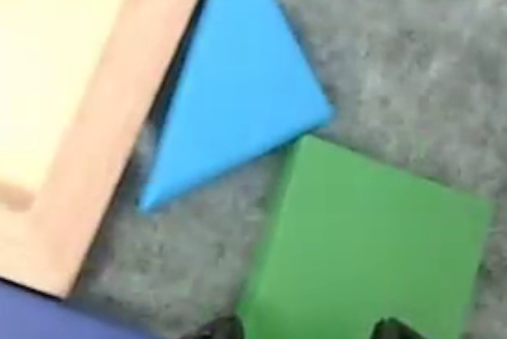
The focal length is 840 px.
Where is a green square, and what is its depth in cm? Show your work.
Pixel: (369, 241)
Opposite edges: (265, 242), (466, 310)
Size in the image = √((466 − 265)² + (310 − 242)²) = 212 px
Physical size ≈ 3.5 cm
Depth = focal length × physical size ÷ size in the image = 840 × 3.5 ÷ 212 = 13.9 cm
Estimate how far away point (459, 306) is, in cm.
13.6
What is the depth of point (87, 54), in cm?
13.1
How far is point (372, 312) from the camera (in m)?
0.132
